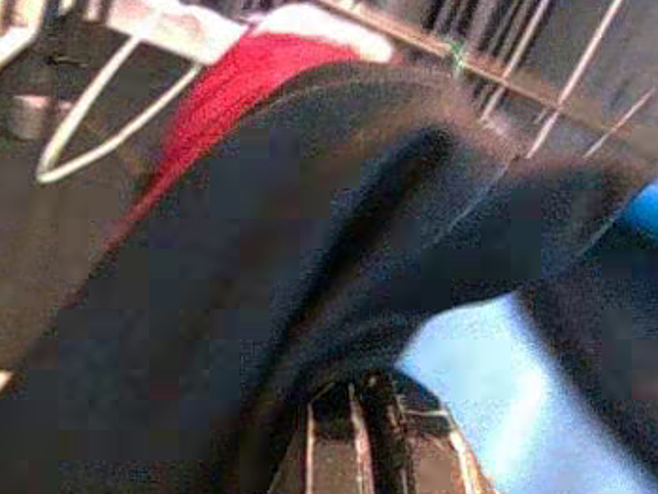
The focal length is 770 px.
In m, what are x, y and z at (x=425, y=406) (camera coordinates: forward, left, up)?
(0.079, -0.010, -0.017)

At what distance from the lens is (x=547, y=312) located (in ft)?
0.401

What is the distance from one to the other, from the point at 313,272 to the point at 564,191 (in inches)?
1.25

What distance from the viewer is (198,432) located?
8.9cm

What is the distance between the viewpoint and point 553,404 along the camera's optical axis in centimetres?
12.2

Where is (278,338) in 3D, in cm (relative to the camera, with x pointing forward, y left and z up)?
(8.8, 0.6, -1.1)

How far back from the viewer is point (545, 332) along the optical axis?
0.122m

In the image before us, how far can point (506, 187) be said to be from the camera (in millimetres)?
91

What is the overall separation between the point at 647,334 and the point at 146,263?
83mm

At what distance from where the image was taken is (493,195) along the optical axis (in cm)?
9.1

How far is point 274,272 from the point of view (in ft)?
0.292

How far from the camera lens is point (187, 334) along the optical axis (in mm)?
91

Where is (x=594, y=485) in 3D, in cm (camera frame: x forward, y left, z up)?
(12.6, -4.4, -4.0)

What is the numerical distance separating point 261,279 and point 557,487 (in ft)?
0.213

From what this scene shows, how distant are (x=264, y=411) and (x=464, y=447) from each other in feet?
0.080

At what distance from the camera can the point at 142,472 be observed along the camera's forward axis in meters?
0.089

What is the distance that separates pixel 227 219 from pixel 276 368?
0.019 meters
